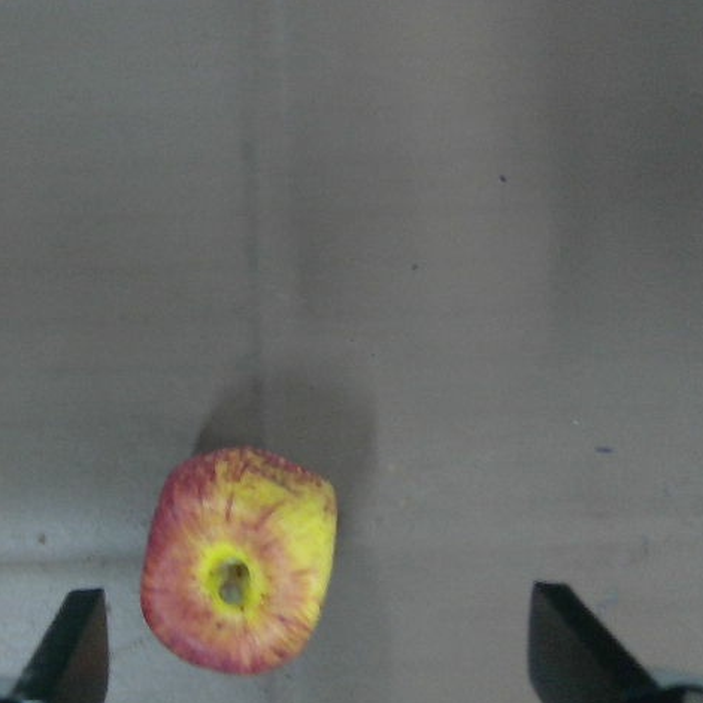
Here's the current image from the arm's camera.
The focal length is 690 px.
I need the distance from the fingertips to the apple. approx. 53 millimetres
